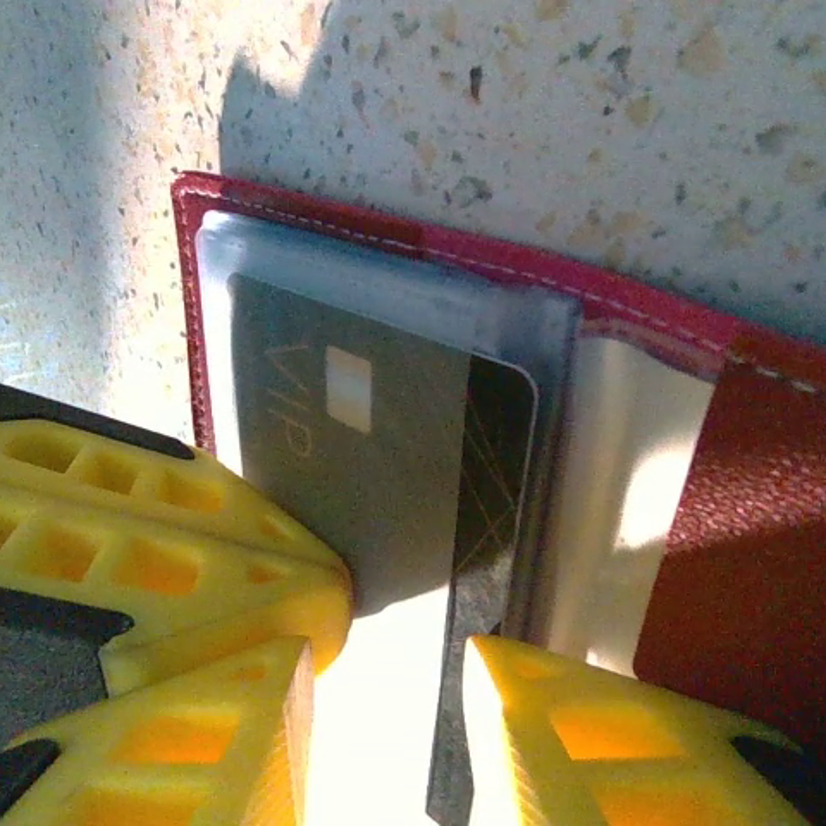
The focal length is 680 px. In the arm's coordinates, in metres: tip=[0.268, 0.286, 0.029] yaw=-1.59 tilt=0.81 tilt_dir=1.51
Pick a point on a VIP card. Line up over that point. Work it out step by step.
VIP card: at (377, 448)
Going straight down, the gripper lands at: (428, 641)
Error right in the picture: about -0.010 m
Error up in the picture: about 0.029 m
Picture right, in the arm's axes = (cos(yaw), sin(yaw)) = (cos(-1.59), sin(-1.59)) = (-0.019, -1.000)
Picture up, in the arm's axes = (-sin(yaw), cos(yaw)) = (1.000, -0.019)
Move = error right * picture right + error up * picture up = -0.010 * (-0.019, -1.000) + 0.029 * (1.000, -0.019) = (0.029, 0.009) m
Goal = tip + move = (0.268, 0.286) + (0.029, 0.009) = (0.297, 0.295) m
Length of the move = sqrt(0.029^2 + 0.009^2) = 0.030 m
Lined up before the move (within 0.02 m)? 0.030 >= 0.02, so no
